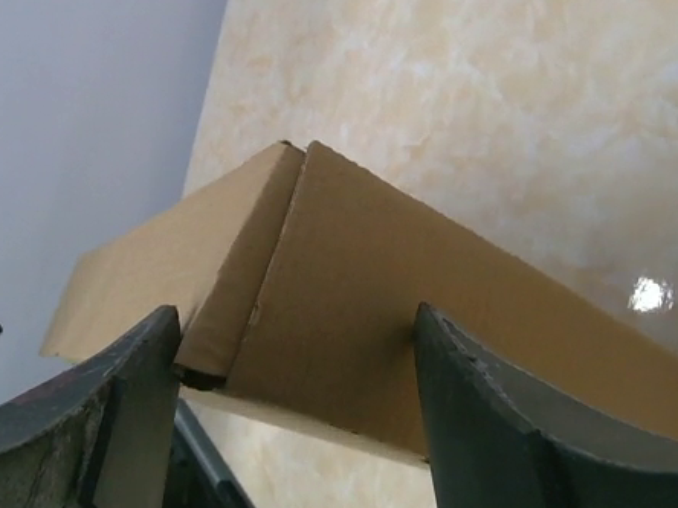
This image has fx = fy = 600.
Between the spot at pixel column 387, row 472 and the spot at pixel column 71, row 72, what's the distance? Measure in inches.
24.8 inches
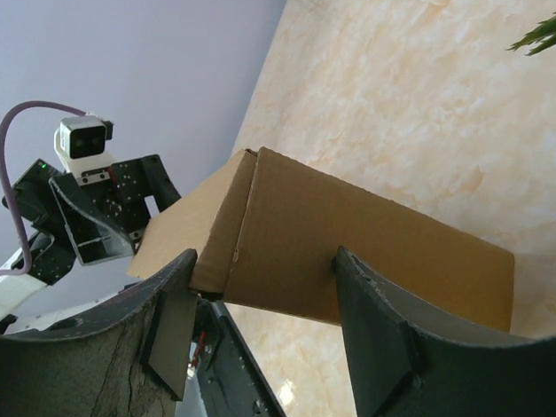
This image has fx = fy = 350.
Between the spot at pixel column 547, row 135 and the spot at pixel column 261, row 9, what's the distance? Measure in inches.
32.7 inches
